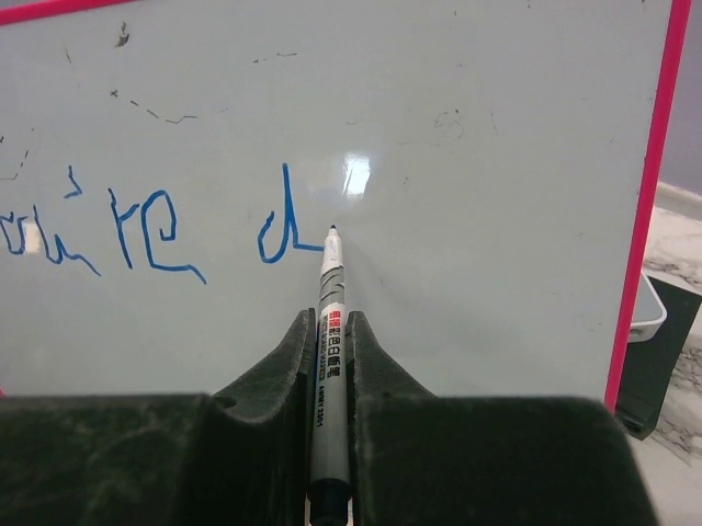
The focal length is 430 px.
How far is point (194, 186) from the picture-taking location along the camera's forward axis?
0.213 meters

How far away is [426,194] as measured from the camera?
7.58 inches

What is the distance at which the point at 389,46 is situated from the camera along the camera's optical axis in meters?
0.170

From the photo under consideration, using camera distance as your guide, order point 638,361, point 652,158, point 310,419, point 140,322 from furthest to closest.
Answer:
1. point 638,361
2. point 140,322
3. point 652,158
4. point 310,419

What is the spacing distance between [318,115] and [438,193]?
6.3cm

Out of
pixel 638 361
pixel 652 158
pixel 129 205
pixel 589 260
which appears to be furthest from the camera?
pixel 638 361

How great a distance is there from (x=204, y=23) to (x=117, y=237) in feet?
0.404

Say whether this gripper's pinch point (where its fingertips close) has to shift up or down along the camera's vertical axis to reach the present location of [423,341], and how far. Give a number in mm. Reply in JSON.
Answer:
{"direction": "down", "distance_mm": 20}

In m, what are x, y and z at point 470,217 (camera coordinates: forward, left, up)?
(0.193, -0.052, 0.022)

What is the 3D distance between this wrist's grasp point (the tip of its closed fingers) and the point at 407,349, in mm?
92

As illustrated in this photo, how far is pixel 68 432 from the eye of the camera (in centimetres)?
3.3

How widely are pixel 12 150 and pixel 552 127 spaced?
0.871ft

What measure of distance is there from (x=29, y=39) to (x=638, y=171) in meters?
0.275

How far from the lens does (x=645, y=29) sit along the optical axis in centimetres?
15.3

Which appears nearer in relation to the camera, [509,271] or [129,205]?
[509,271]

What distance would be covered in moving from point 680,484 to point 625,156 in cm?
23.6

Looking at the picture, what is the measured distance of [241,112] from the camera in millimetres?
193

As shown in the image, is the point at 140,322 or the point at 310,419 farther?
the point at 140,322

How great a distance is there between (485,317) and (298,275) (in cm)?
9.6

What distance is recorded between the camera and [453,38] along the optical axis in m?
0.165

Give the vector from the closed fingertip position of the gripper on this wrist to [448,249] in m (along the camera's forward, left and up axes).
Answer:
(0.052, -0.050, 0.027)

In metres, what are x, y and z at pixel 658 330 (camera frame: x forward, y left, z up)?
(0.290, -0.208, -0.044)

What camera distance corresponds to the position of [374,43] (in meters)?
0.171

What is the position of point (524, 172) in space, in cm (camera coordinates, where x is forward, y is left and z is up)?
(18.1, -7.2, 4.0)

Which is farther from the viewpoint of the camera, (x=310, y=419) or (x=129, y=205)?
(x=129, y=205)

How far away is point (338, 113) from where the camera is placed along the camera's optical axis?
0.606 feet

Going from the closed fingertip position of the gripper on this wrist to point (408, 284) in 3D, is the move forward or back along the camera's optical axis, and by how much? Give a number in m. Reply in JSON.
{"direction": "forward", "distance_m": 0.064}
